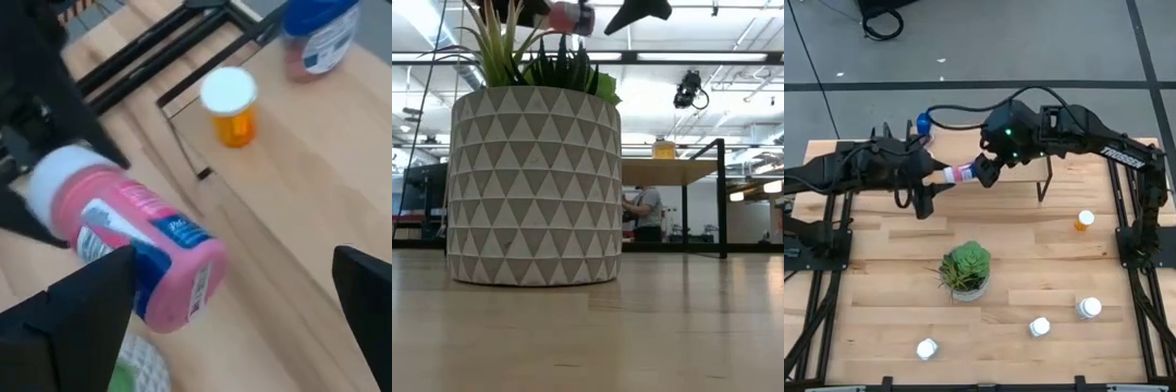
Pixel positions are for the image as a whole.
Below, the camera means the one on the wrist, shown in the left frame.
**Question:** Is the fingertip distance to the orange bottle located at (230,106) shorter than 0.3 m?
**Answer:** yes

